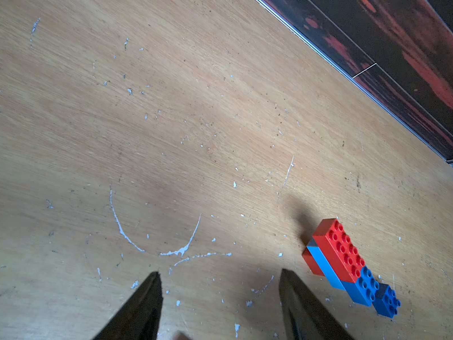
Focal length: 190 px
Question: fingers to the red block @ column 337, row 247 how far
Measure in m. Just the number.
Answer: 0.197

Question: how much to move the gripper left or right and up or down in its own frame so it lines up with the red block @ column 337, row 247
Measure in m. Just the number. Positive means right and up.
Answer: 0.143, -0.089

